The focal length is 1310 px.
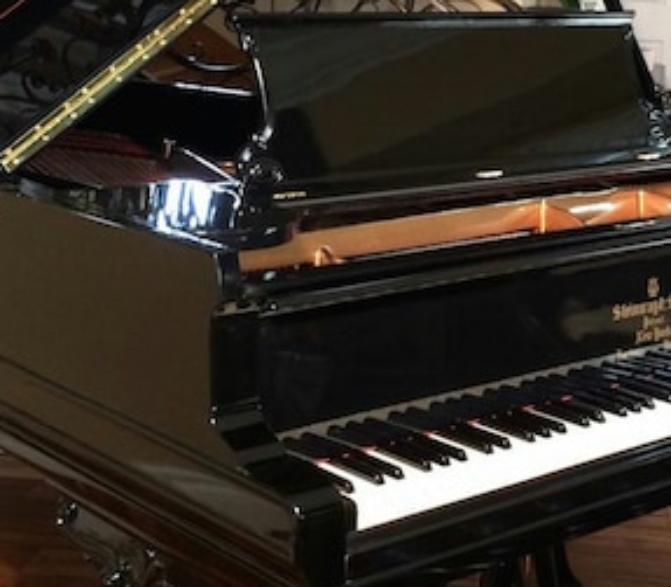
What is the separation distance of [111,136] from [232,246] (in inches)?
35.9

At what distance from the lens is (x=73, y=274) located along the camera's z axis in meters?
1.57

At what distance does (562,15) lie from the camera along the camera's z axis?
2176 mm

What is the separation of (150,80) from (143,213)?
807 millimetres

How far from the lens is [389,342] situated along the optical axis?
5.12 ft

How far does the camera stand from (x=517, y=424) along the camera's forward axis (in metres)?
1.61

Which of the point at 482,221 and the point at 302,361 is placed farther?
the point at 482,221

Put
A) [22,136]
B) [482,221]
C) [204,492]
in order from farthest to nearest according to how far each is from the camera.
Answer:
[482,221] → [22,136] → [204,492]

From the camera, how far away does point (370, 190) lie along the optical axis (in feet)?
6.15

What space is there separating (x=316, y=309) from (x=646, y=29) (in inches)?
264

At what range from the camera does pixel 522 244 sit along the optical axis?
5.43 feet

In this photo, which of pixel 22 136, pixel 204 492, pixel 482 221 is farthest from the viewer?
pixel 482 221

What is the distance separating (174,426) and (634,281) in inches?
27.5

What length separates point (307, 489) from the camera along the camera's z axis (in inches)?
52.1

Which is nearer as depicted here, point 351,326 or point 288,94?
point 351,326

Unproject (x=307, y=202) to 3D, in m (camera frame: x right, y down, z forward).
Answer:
(-0.04, -0.13, 1.82)

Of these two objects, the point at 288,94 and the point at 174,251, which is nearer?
the point at 174,251

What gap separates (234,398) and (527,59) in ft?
3.18

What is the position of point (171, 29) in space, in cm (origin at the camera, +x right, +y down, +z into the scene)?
(-21, -34, 169)

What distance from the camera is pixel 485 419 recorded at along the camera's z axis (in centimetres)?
162

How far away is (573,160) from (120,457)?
3.12 ft

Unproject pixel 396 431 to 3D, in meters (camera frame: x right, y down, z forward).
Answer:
(0.07, 0.16, 1.55)

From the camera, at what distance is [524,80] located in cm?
212
